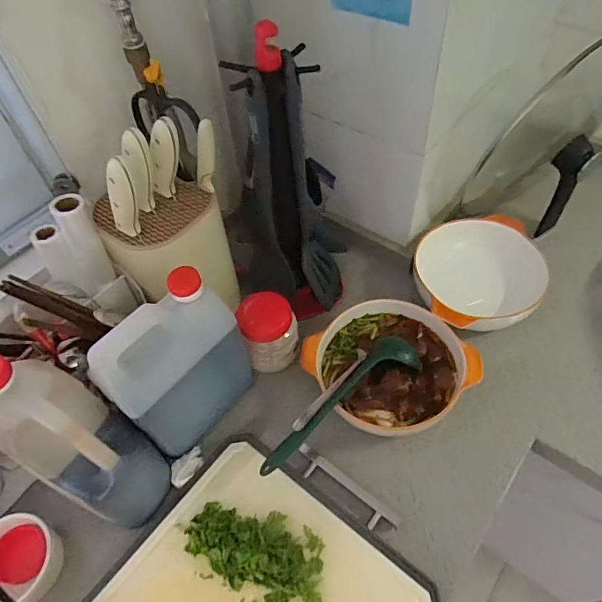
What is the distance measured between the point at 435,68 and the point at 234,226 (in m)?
0.317

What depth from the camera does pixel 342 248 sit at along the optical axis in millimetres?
760

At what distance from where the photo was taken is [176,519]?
1.806 feet

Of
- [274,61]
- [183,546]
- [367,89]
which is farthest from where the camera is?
[367,89]

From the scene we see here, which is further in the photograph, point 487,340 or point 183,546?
point 487,340

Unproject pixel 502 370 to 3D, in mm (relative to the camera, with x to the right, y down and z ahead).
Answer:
(282, 97, 653)

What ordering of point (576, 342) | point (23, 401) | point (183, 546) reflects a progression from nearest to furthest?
point (23, 401) → point (183, 546) → point (576, 342)

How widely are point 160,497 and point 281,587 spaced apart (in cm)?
18.2

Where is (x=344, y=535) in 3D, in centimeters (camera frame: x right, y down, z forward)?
(4.9, 26.5, 52.8)

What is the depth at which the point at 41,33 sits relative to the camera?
1.560 feet

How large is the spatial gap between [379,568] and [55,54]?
653 millimetres

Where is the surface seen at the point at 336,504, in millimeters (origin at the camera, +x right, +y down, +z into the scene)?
(42, 240, 552)

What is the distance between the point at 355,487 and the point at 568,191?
546mm

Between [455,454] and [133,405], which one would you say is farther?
[455,454]

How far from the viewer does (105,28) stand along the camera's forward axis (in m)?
0.531

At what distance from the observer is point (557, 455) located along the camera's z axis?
1.944 ft

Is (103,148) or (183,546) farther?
(103,148)

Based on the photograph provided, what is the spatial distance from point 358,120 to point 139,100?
28.4cm

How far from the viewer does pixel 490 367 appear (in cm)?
65.6

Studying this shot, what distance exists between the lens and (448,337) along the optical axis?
0.627 metres

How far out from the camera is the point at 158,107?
0.531 m

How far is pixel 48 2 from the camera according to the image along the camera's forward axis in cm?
46.9

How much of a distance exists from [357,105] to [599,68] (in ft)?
1.142
